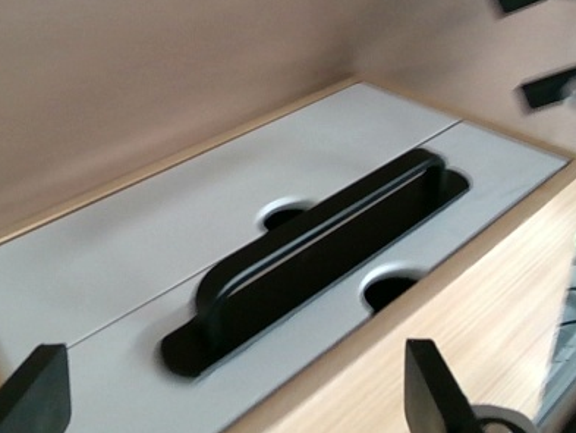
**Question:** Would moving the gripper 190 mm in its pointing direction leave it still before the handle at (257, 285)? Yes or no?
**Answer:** no

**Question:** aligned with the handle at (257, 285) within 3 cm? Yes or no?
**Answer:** yes

